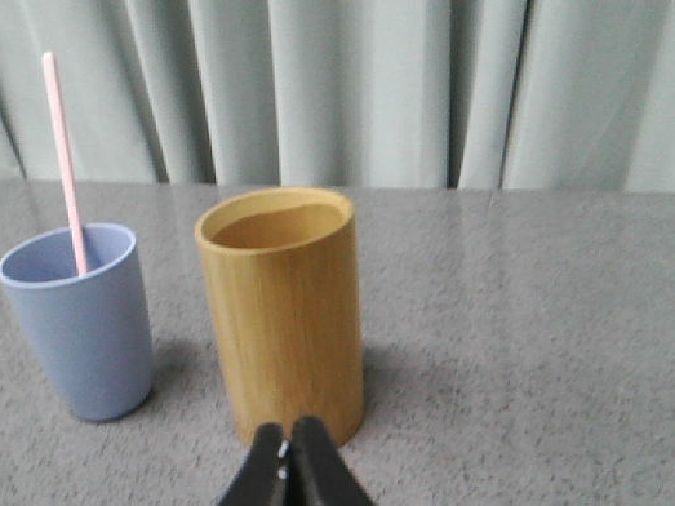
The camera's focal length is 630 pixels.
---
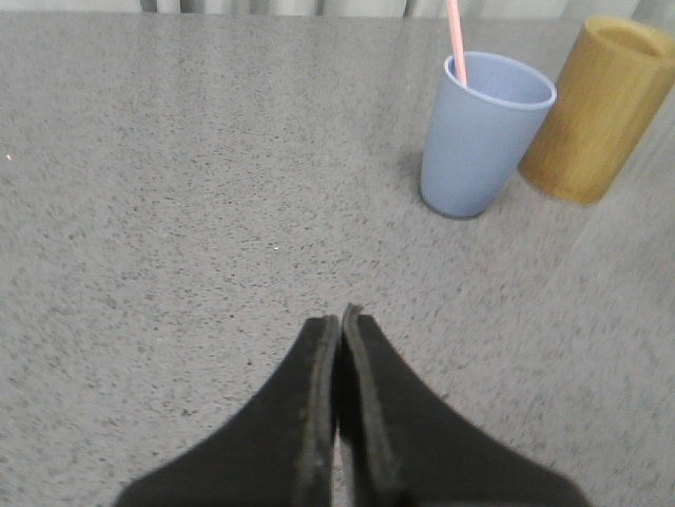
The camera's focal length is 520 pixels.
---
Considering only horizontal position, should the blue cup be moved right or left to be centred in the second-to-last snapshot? right
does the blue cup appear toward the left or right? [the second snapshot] right
